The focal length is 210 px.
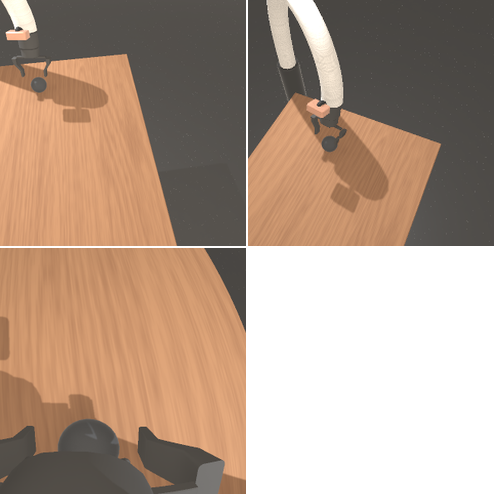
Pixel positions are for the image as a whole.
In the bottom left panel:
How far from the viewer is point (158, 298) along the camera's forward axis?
0.904 feet

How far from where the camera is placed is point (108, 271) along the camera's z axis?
0.913 ft

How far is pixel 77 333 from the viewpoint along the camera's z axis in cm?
24.8

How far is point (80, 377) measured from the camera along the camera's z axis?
0.770ft

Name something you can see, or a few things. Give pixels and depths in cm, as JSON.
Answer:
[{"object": "ball", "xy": [89, 437], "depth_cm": 16.8}]

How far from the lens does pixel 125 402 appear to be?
234 mm

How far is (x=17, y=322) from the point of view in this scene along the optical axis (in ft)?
0.79

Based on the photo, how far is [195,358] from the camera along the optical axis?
25.8 cm

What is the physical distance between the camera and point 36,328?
24.3cm
